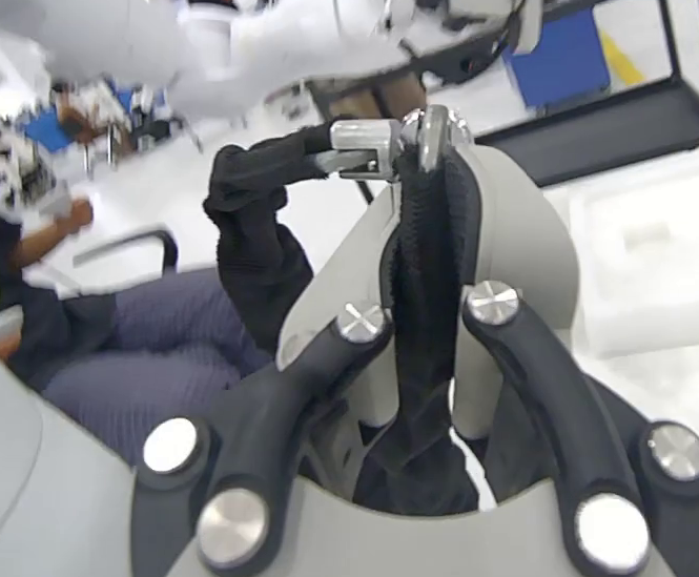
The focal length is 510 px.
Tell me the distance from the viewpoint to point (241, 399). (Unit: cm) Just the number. 8.5
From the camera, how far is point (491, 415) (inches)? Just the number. 3.6
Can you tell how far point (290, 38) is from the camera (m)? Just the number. 0.474
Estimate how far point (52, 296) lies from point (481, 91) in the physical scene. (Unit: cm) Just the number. 236.9
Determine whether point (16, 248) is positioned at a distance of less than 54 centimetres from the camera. nope
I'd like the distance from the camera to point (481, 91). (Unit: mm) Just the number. 2666
